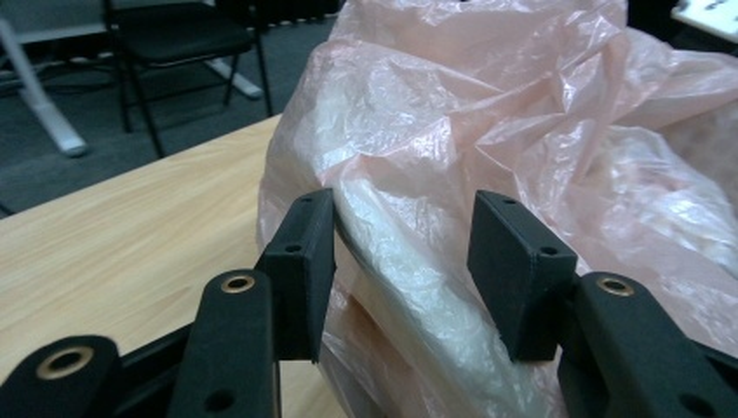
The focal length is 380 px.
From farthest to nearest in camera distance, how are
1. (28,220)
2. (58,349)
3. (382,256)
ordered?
(28,220)
(382,256)
(58,349)

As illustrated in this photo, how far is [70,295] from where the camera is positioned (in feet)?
1.13

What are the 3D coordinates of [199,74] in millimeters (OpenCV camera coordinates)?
(-878, -699, 1941)

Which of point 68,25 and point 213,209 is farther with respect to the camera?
point 68,25

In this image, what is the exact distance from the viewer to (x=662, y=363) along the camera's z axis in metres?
0.05

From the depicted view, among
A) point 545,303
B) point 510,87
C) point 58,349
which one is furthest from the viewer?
point 510,87

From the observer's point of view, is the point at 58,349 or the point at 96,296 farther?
the point at 96,296

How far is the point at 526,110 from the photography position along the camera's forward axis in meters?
0.18

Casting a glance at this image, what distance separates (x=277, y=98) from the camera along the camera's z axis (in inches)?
74.69

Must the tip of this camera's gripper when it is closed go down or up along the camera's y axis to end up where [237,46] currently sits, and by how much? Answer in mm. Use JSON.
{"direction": "up", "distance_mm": 556}

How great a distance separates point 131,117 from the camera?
1640 mm

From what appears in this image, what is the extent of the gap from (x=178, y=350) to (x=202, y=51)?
134.8 cm

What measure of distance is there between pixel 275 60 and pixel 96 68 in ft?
2.96

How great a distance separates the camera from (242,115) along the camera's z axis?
5.742ft

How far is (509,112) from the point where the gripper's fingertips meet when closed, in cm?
10.4

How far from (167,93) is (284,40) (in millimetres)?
938

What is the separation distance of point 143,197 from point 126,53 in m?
0.95

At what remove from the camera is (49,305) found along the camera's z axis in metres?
0.34

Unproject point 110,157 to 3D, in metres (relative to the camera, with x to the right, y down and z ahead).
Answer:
(-0.998, -0.200, 1.446)

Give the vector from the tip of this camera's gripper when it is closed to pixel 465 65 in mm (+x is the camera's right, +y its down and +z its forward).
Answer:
(38, -73, 75)

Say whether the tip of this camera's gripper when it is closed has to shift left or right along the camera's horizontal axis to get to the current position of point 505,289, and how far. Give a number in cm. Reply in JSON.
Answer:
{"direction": "right", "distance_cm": 2.1}

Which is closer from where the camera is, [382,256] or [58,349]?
[58,349]

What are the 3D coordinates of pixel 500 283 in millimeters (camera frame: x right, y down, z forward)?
(30, 17, 87)

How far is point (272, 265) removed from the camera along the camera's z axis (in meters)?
0.07

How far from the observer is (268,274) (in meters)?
0.08

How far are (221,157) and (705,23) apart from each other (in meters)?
0.50

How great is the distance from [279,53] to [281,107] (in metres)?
0.64
